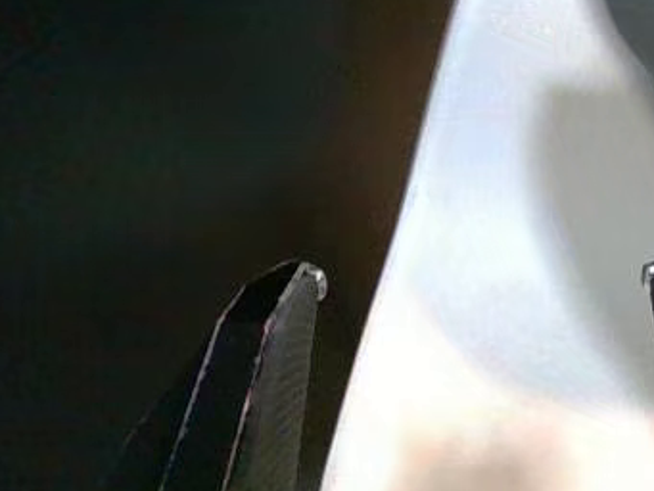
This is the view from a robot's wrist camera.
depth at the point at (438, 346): 20.4 inches
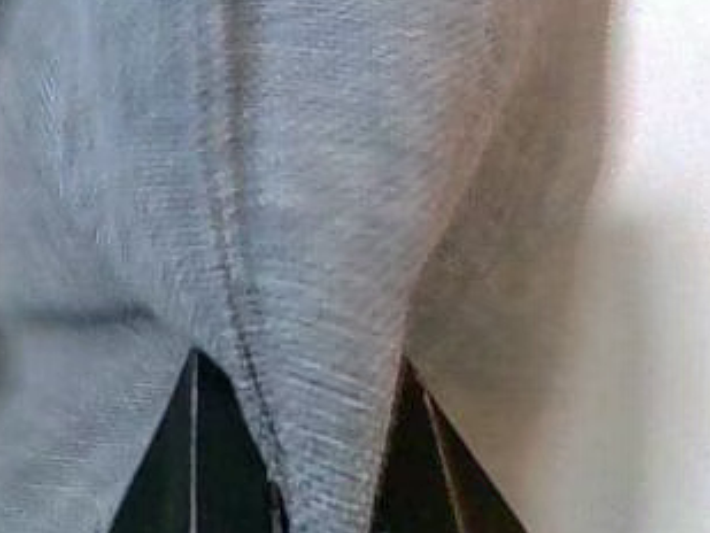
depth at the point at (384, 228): 3.3 inches
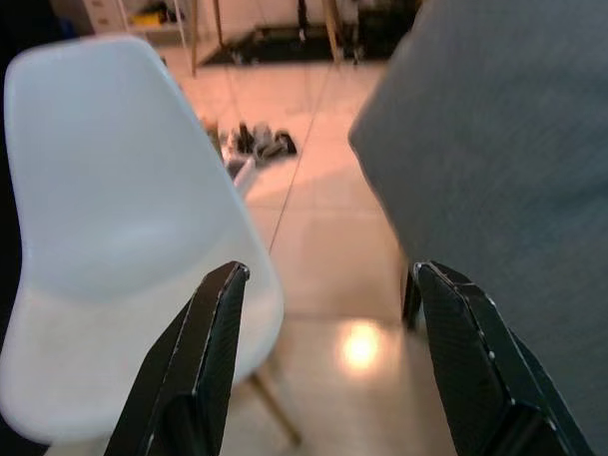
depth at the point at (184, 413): 2.7 inches
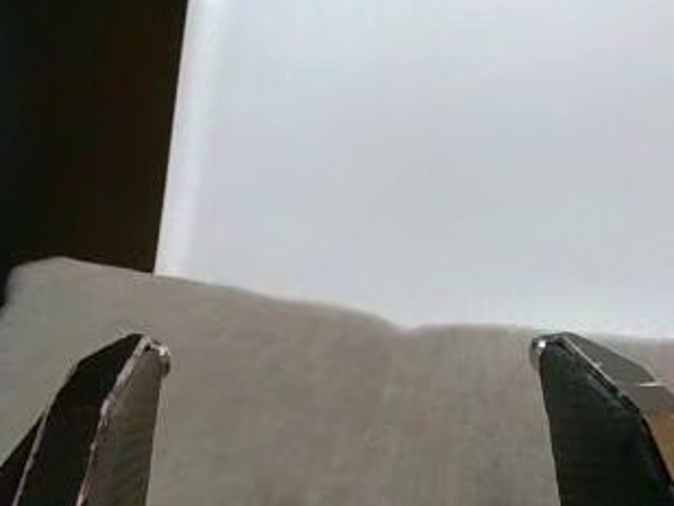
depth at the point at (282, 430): 9.1 inches
